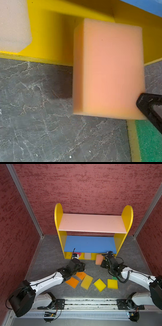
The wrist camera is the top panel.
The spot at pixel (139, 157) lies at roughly 13.9 in from the camera.
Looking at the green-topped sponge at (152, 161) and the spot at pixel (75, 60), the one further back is the green-topped sponge at (152, 161).
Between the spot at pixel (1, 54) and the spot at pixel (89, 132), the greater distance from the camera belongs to the spot at pixel (89, 132).
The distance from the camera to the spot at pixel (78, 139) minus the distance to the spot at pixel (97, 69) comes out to 2.2 in.
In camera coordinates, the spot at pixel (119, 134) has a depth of 14.1 in.
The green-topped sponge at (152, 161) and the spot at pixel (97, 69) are 8.2 in apart.
